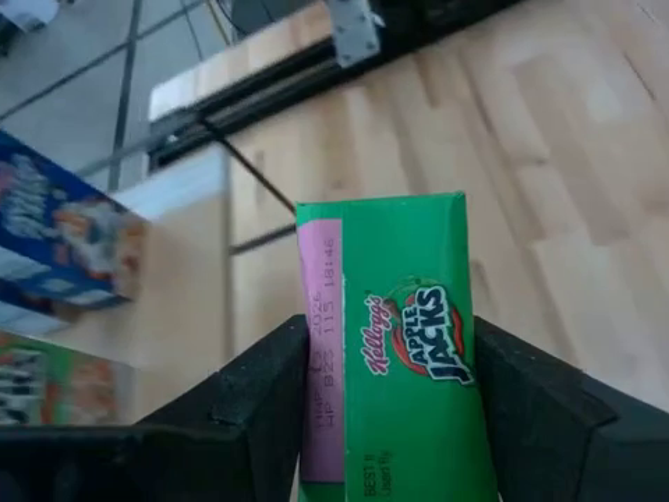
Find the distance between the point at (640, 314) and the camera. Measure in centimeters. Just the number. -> 31.8
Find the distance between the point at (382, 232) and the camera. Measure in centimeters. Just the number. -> 10.0
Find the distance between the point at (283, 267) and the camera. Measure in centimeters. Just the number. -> 47.4
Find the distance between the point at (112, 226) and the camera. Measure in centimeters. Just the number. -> 32.9
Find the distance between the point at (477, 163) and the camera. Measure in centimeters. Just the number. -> 42.7
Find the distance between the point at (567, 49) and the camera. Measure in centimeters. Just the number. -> 43.7
